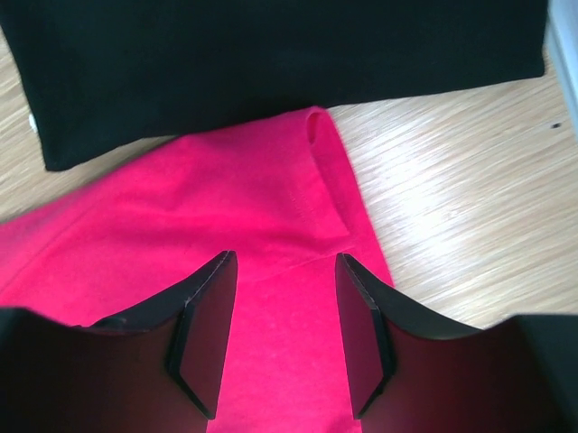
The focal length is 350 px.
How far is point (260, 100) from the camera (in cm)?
20.1
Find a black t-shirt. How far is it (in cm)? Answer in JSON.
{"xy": [271, 62], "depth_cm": 19.6}
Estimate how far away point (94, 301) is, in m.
0.258
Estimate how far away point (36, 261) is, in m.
0.249
